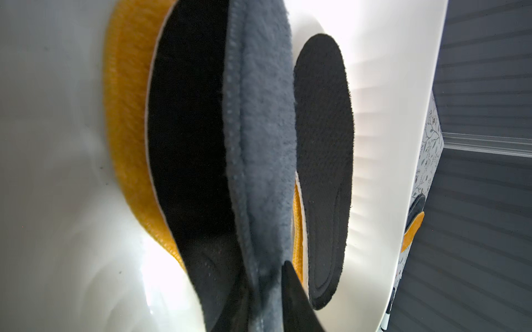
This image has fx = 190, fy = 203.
Which side would I find the plain black insole @ column 324, row 115 on relative to my fingers, left or right?
right
Going 8 inches along the direction the fingers point: short of the plain black insole @ column 324, row 115 still?
no
Given the wrist camera frame, should the end effector be moved up or down to point directly at the plain black insole @ column 324, row 115?
up
